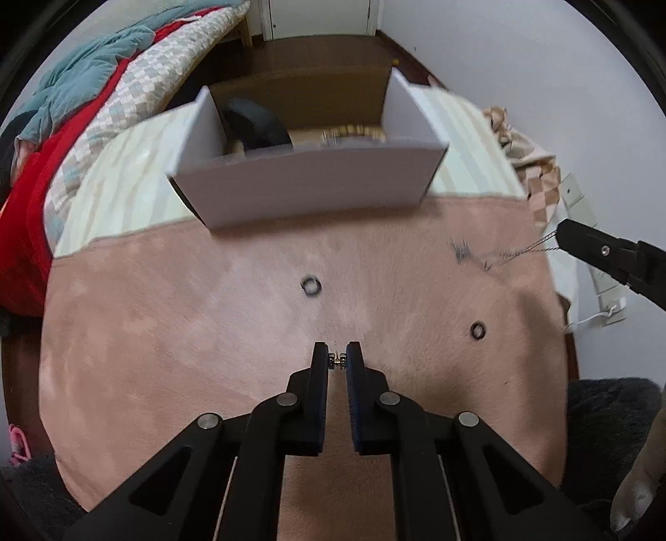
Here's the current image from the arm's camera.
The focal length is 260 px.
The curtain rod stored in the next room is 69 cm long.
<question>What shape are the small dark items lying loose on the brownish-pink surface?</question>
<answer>Round, like rings</answer>
<question>Estimate the real-world distance between the spot at (322, 133) and the spot at pixel (166, 333).</question>
<answer>22.8 centimeters</answer>
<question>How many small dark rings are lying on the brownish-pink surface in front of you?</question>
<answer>There are two small dark rings lying on the surface.</answer>
<question>How far do you reckon the open white box at pixel (307, 187) is from the spot at (145, 275)?</question>
<answer>15.3 centimeters</answer>
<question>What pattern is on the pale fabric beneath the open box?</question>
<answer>Light stripes</answer>
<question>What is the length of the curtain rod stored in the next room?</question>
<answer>The curtain rod is 69 cm long.</answer>
